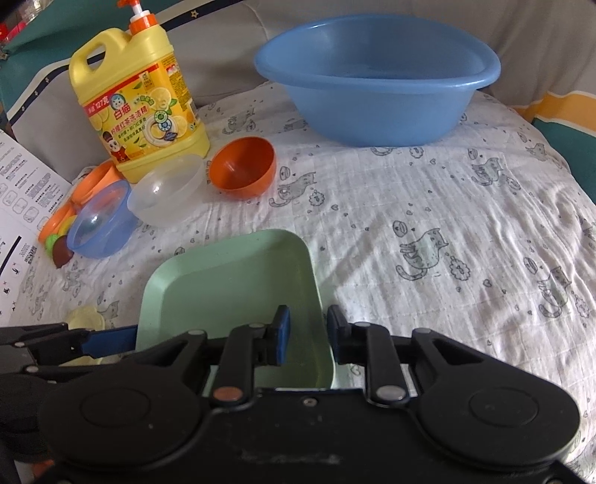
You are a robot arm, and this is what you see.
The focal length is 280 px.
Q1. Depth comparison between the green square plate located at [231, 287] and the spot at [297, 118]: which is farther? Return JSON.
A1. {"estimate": "spot at [297, 118]"}

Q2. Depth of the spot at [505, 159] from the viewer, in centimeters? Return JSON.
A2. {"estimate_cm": 22.9}

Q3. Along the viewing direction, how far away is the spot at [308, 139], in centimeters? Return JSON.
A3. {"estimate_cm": 29.6}

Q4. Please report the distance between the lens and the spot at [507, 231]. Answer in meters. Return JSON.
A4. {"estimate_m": 0.180}

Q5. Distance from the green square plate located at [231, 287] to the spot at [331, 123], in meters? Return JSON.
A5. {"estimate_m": 0.184}

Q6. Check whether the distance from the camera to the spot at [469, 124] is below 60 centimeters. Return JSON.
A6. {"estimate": true}

